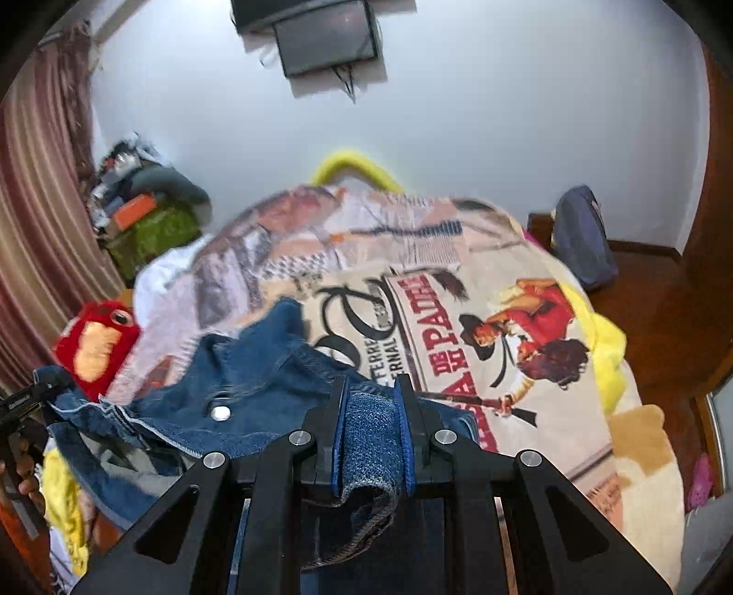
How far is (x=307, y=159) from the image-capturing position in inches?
48.94

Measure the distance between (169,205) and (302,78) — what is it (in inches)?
39.71

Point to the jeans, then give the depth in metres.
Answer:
(256, 366), 0.274 metres

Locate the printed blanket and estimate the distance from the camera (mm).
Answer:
(483, 292), 346 mm

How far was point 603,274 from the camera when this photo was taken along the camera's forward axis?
93.2 cm

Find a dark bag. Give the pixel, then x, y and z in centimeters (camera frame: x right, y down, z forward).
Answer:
(583,237), at (95.4, -27.7, 96.8)

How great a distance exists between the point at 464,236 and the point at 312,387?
0.37 metres

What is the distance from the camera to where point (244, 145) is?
3.970 ft

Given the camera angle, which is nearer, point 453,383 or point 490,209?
point 453,383

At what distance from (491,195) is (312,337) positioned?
1.23m

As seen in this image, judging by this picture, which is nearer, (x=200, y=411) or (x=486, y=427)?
(x=486, y=427)

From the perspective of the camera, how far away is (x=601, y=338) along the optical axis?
26.4 cm

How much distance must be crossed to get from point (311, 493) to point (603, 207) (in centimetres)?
168.9

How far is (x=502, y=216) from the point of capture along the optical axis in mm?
539

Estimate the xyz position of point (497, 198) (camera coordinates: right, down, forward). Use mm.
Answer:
(627, -483, 1205)

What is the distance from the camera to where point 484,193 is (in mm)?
1205

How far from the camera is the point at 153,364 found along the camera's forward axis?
0.41 m

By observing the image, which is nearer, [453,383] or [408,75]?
[453,383]

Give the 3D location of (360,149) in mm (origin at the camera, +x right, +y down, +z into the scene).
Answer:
(-28, -681, 1178)

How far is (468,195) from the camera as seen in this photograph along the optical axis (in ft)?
4.04
